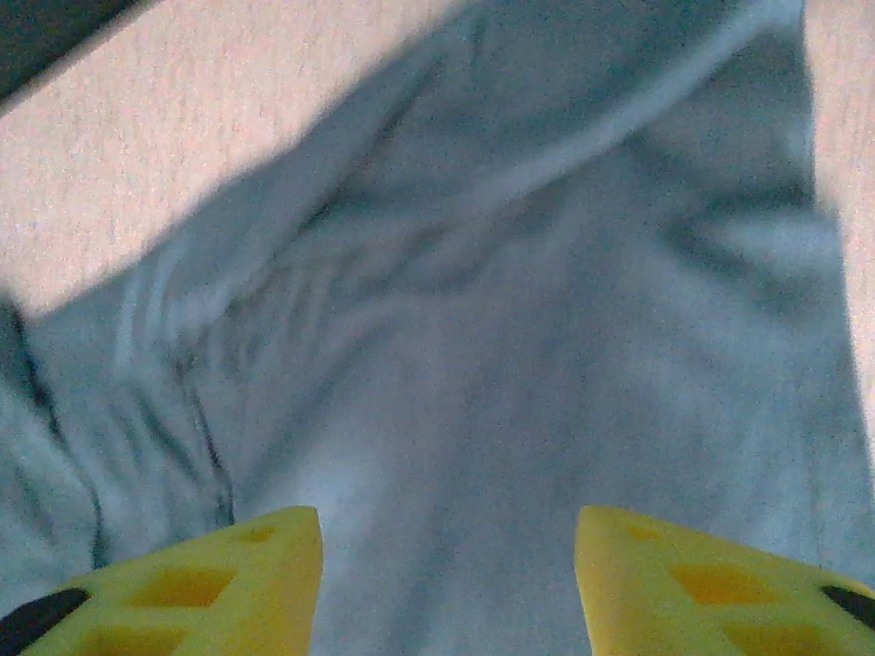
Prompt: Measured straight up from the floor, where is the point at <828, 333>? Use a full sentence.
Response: The point at <828, 333> is 0 mm above the floor.

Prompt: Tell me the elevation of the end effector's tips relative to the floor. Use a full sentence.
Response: The fingertips are 160 mm off the floor.

